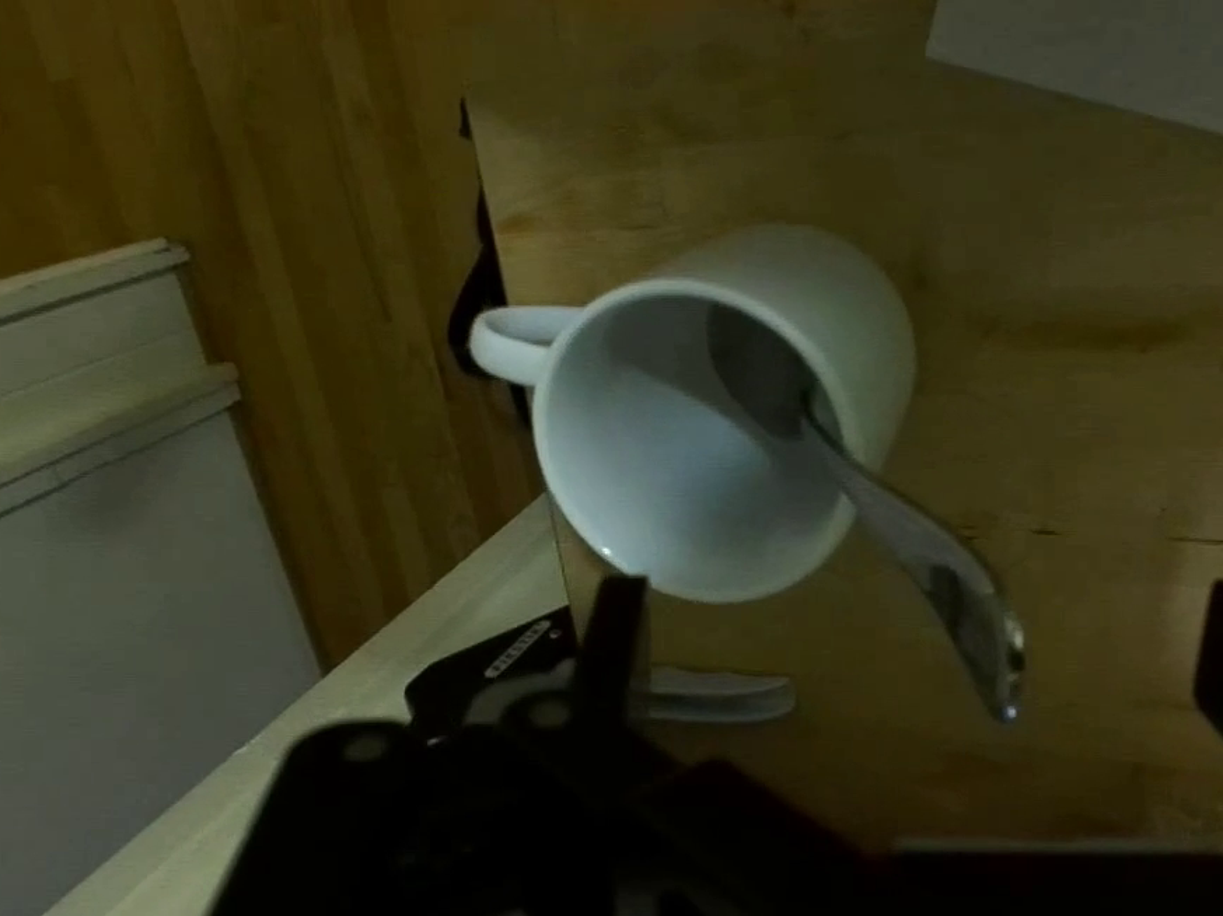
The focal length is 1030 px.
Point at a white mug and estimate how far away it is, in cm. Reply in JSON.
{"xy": [702, 513], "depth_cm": 27.5}
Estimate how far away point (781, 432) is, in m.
0.302
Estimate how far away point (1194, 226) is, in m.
0.271
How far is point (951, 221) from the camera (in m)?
0.292
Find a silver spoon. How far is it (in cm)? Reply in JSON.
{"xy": [758, 366], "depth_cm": 31.2}
